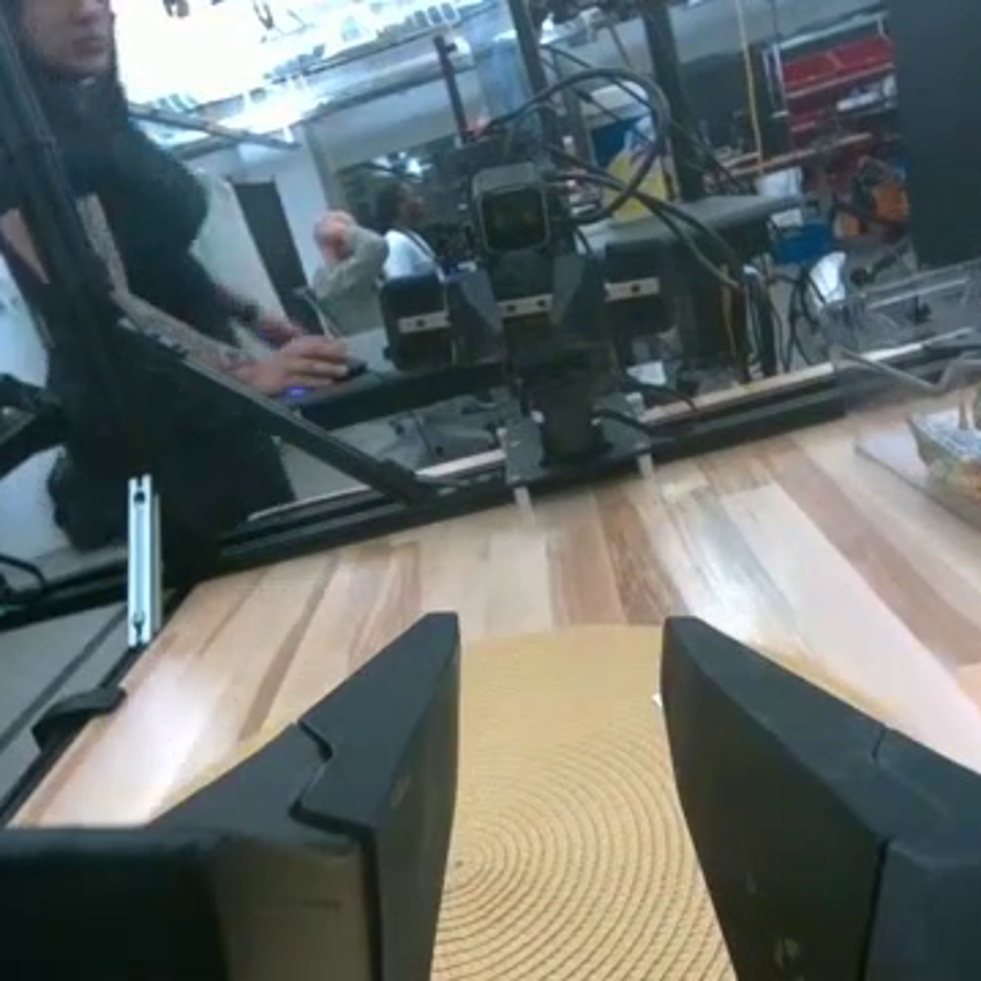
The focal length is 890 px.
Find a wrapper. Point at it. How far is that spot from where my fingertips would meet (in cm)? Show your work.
Where the fingertips would meet: pixel (567, 646), depth ~ 10.9 cm
Wrapper: pixel (976, 475), depth ~ 52.0 cm
Ahead = object depth - fingertip depth = 52.0 - 10.9 = 41.1 cm
Right of the fingertips ~ 28.2 cm
Down from the fingertips ~ -3.0 cm
Total distance = sqrt(ahead**2 + right**2 + down**2) = sqrt(41.1**2 + 28.2**2 + (-3.0)**2) = 49.9 cm
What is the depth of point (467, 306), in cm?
57.6
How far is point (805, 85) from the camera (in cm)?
411.1
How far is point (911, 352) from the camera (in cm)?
81.3
